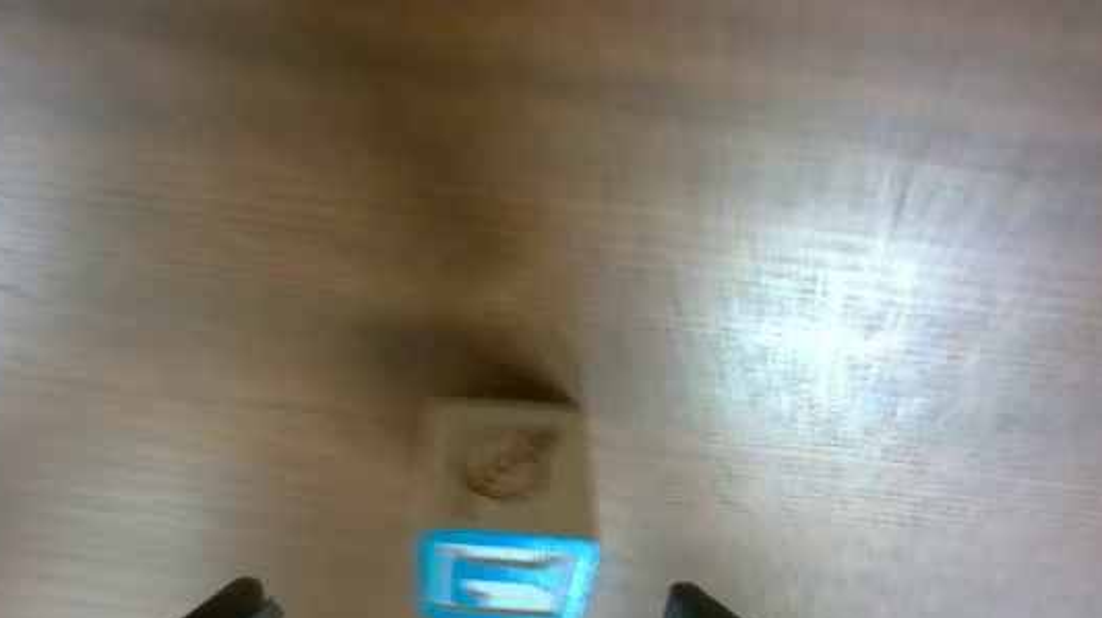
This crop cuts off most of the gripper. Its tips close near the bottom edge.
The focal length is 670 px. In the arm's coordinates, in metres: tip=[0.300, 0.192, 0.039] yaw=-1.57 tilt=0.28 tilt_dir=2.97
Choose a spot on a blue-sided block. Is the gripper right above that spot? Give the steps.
Blue-sided block: at (505, 579)
Where the gripper would land: (468, 476)
Error right in the picture ≈ 0.007 m
Error up in the picture ≈ -0.017 m
Picture right, in the arm's axes = (cos(yaw), sin(yaw)) = (cos(-1.57), sin(-1.57)) = (0.001, -1.000)
Picture up, in the arm's axes = (-sin(yaw), cos(yaw)) = (1.000, 0.001)
Move = error right * picture right + error up * picture up = 0.007 * (0.001, -1.000) + (-0.017) * (1.000, 0.001) = (-0.017, -0.007) m
Goal = tip + move = (0.300, 0.192) + (-0.017, -0.007) = (0.283, 0.185) m
Distance to move = sqrt((-0.017)^2 + (-0.007)^2) = 0.018 m
Lined up (within 0.02 m)? 0.018 < 0.02, so yes
